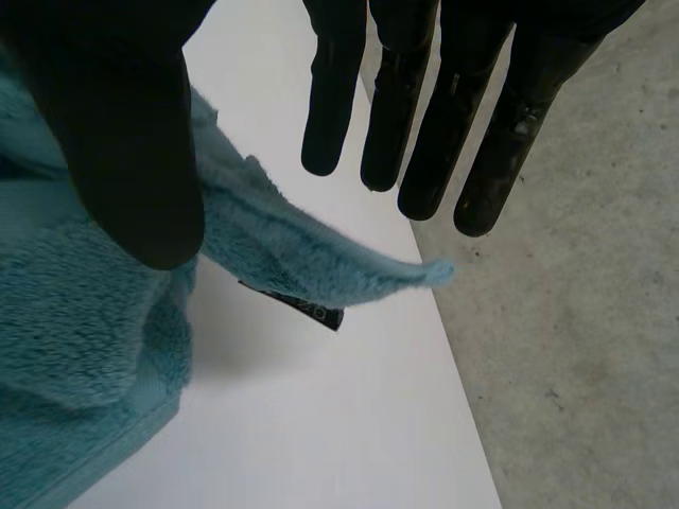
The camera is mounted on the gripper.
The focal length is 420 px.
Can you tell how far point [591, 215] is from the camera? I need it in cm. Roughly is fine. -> 52 cm
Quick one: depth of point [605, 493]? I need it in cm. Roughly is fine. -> 49 cm
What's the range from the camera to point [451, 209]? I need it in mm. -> 612 mm
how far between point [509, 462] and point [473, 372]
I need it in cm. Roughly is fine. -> 12 cm
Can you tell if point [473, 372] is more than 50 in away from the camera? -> no
